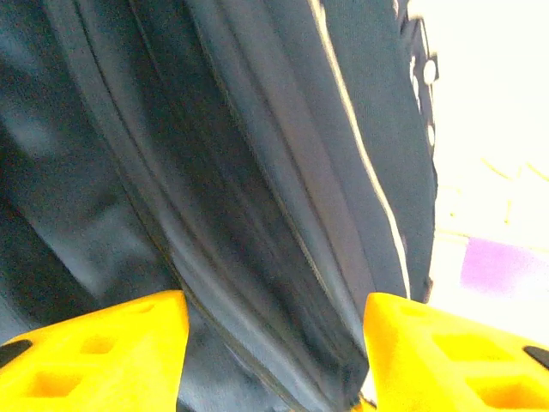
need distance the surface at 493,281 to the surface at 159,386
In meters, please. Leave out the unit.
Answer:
0.453
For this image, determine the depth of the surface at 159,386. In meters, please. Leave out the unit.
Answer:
0.075
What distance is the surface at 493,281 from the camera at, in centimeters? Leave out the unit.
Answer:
41.1
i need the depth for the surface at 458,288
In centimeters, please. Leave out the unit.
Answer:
43.2
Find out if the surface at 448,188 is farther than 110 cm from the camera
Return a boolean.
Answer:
false
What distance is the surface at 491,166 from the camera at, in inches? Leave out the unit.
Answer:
19.4
